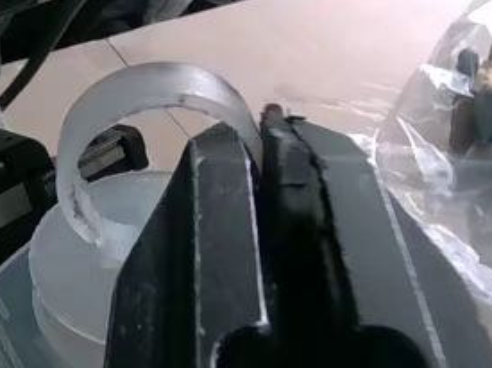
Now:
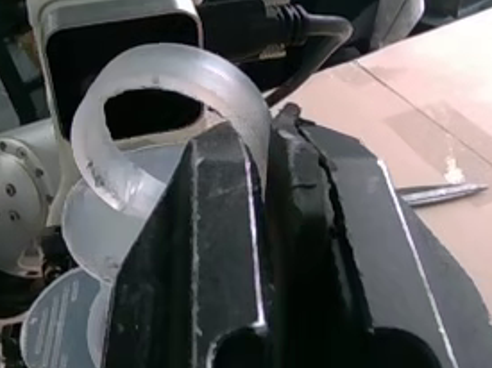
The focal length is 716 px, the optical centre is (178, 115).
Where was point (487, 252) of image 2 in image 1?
hidden
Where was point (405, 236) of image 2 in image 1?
on the gripper
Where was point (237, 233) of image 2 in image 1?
on the gripper
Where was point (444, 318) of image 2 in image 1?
on the gripper
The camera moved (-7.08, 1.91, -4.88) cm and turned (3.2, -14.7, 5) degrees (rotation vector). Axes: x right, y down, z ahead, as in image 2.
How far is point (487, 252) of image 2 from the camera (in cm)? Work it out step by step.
Same point in image 1: hidden, so can't triangulate
Depth ≈ 43.4 cm
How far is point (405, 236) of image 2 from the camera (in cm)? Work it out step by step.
Same point in image 1: it moves with the camera, so can't triangulate
Depth ≈ 6.9 cm
